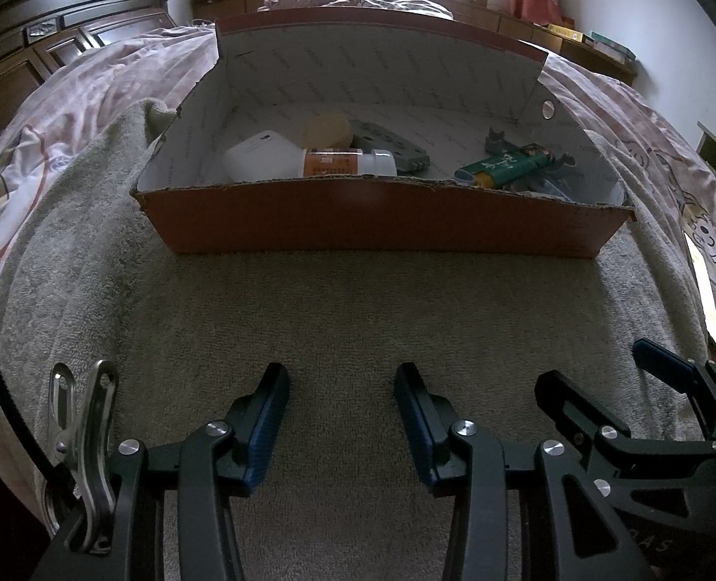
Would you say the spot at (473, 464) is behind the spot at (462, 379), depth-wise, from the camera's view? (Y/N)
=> N
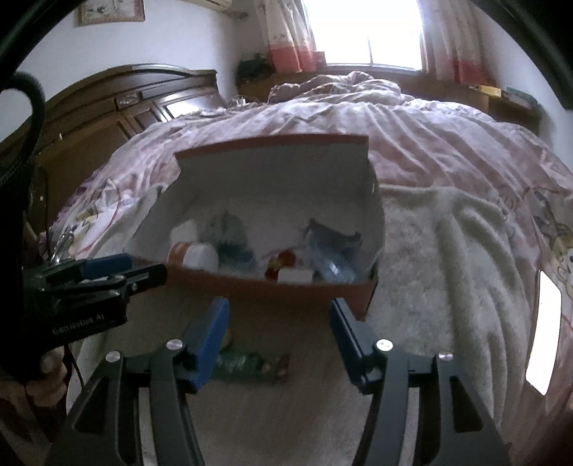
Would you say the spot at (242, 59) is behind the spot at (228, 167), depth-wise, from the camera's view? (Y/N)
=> Y
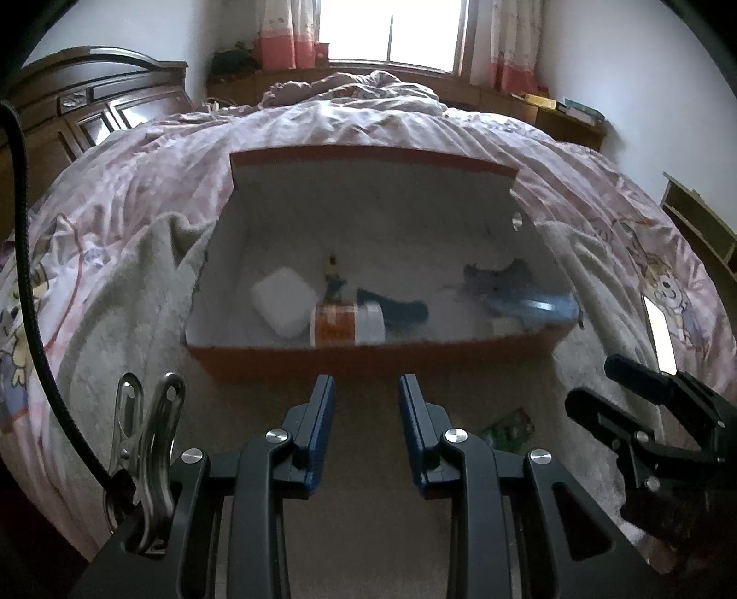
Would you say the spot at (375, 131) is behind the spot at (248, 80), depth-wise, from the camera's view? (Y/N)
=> N
